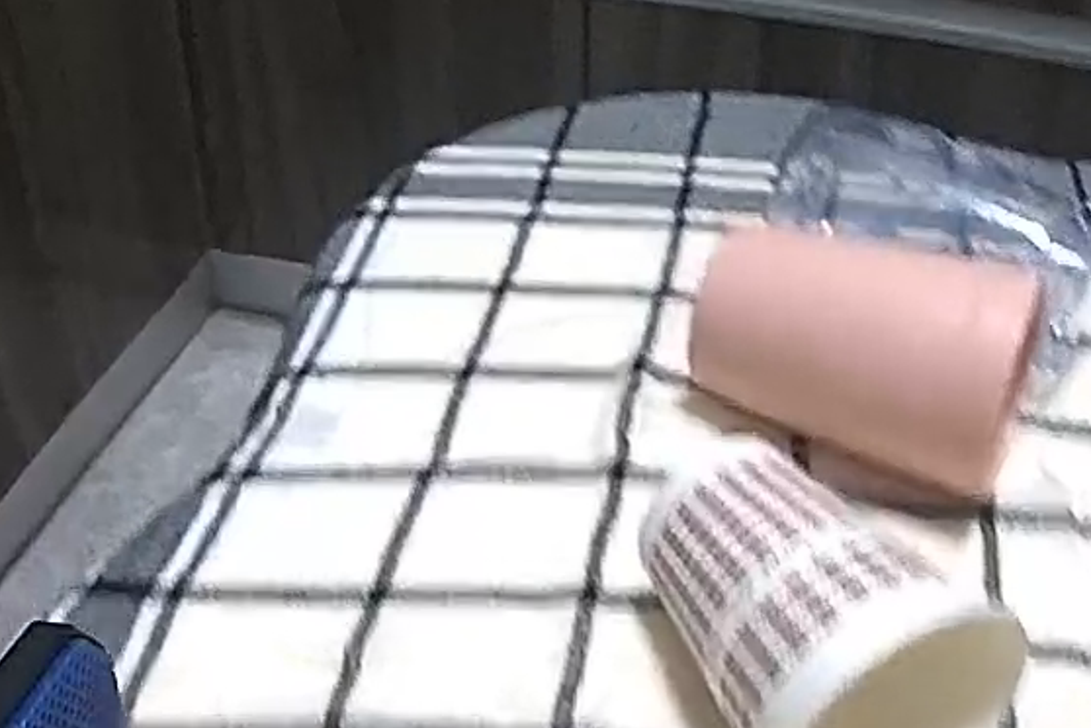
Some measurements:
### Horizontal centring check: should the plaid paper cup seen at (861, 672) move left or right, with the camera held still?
Left

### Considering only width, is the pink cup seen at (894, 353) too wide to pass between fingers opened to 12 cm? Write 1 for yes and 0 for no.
0

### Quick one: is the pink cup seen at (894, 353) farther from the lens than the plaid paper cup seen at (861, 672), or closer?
Farther

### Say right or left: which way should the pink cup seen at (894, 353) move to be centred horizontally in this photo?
Left

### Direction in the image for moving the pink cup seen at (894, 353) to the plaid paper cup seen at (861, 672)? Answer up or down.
Down

